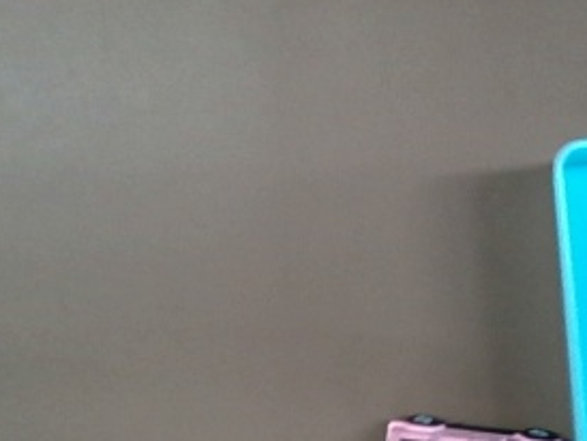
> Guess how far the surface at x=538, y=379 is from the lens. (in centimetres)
Approximately 52.7 cm.
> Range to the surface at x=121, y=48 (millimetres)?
Depth: 554 mm.
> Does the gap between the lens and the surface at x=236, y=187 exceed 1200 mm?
no
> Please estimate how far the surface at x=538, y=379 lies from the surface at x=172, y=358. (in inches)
About 9.6 in apart.
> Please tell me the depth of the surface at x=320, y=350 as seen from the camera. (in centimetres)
The surface at x=320, y=350 sits about 54.4 cm away.
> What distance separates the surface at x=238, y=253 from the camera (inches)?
21.6 in from the camera.
